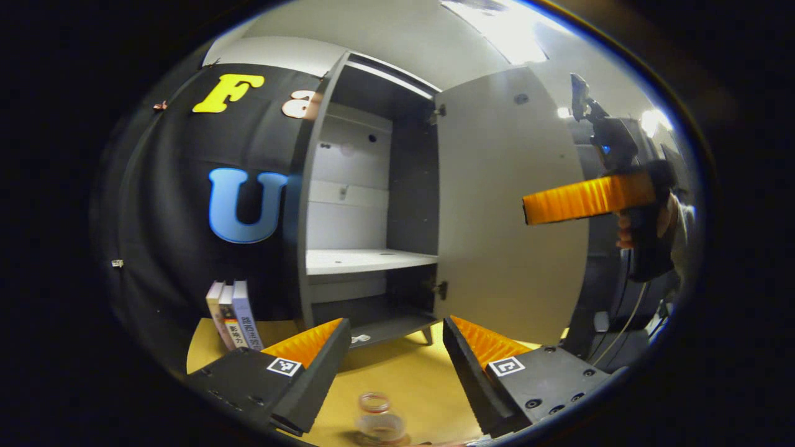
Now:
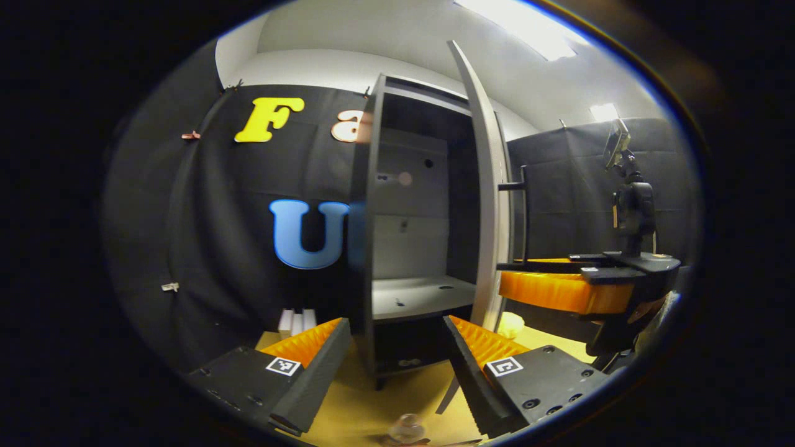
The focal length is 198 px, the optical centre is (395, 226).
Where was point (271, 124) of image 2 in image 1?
[228, 97]
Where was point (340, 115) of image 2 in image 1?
[294, 94]
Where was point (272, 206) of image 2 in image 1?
[212, 174]
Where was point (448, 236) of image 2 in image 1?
[386, 210]
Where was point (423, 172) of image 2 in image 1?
[366, 146]
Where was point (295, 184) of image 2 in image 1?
[239, 153]
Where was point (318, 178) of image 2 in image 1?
[262, 148]
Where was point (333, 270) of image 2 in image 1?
[268, 244]
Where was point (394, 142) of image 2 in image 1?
[341, 116]
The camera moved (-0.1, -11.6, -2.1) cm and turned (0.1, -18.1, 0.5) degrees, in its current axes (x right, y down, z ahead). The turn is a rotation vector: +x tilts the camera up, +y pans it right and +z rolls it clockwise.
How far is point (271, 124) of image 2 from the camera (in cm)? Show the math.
Match in image 1: (228, 97)
Lens distortion: too large to triangulate
Estimated depth ≈ 65.2 cm
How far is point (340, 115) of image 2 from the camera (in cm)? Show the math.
Match in image 1: (294, 94)
Lens distortion: too large to triangulate
Estimated depth ≈ 80.8 cm
